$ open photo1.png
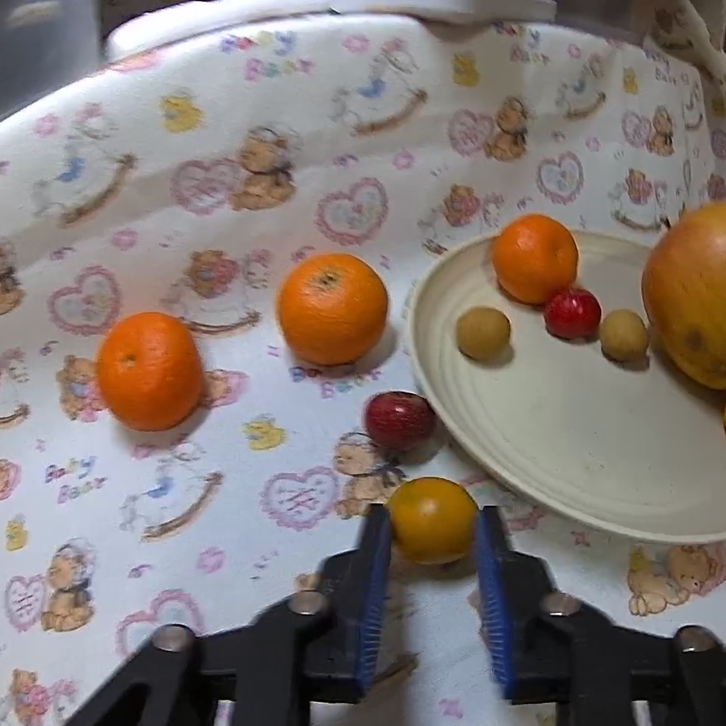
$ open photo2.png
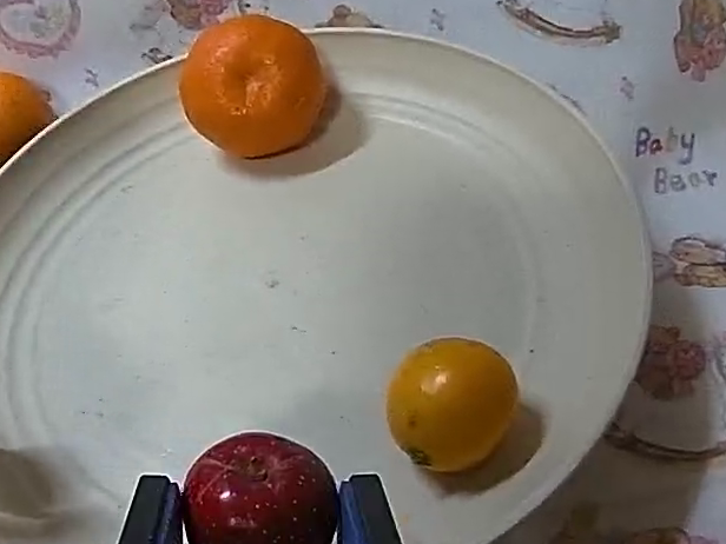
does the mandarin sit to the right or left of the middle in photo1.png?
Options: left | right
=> right
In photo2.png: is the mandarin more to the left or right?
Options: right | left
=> left
